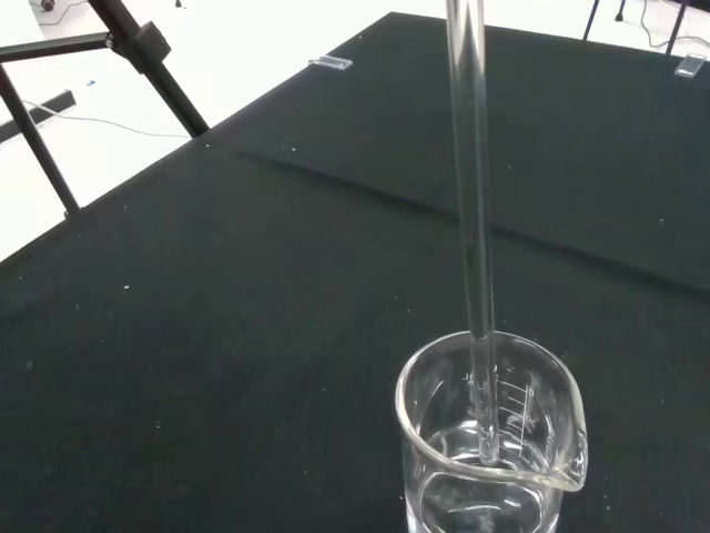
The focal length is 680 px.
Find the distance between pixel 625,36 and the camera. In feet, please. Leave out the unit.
8.1

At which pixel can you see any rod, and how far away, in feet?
472,200, 1.7 ft

